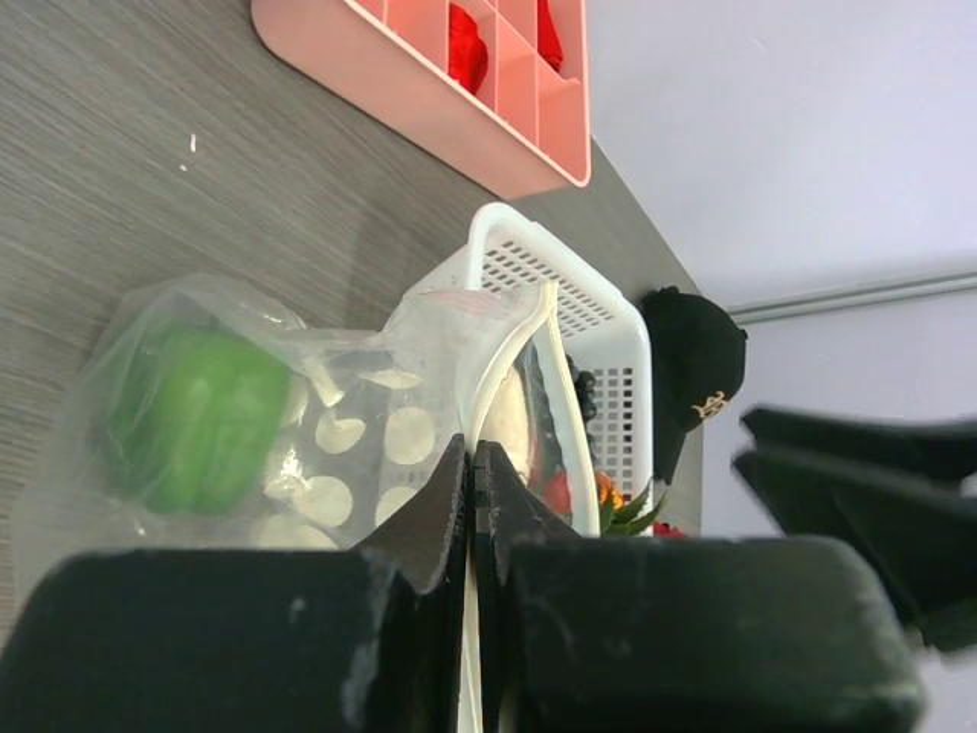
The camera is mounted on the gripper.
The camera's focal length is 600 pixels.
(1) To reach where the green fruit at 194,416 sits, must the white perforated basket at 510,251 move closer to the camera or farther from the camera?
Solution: Closer.
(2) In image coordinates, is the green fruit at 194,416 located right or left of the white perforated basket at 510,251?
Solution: Left.
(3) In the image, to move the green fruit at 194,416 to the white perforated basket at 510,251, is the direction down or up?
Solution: Up.
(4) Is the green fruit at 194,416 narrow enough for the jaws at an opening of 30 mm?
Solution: No.
